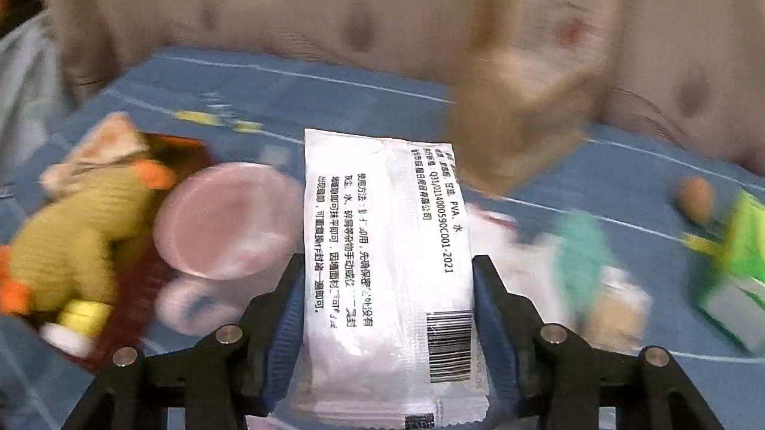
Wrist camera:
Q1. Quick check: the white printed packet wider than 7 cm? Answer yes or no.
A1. No

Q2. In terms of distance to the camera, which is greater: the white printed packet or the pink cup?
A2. The pink cup

